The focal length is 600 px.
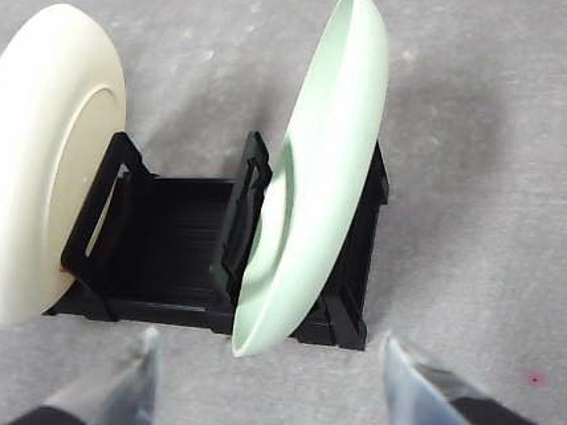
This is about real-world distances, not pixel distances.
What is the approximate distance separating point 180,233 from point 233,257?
0.087 m

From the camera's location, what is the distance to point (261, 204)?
40.3cm

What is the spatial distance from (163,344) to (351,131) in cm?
22.9

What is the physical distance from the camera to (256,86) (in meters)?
0.505

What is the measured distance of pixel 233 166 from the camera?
1.528 ft

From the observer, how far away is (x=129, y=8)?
617 mm

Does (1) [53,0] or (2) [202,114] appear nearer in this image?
(2) [202,114]

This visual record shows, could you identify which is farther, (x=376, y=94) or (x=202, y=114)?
(x=202, y=114)

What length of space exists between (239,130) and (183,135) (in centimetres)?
4.9

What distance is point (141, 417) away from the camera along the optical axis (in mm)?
112

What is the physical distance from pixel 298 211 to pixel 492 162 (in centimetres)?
21.9

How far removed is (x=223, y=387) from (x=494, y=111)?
263 millimetres

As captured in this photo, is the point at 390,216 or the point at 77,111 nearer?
the point at 77,111

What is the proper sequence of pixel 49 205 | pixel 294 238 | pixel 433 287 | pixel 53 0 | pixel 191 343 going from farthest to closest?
pixel 53 0
pixel 191 343
pixel 433 287
pixel 49 205
pixel 294 238

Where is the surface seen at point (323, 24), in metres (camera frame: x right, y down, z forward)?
(0.035, -0.162, 0.523)

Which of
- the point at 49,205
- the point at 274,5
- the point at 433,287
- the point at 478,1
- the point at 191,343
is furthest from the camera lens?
the point at 274,5

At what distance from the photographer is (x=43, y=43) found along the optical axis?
11.62 inches

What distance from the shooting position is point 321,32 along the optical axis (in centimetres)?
51.7

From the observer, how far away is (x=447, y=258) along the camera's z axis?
14.67 inches

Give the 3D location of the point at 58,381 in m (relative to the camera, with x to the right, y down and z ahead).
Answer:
(-0.153, 0.116, 0.402)

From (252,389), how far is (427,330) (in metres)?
0.111

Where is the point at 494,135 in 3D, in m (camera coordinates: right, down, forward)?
(0.143, -0.052, 0.412)

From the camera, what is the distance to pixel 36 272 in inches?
12.81
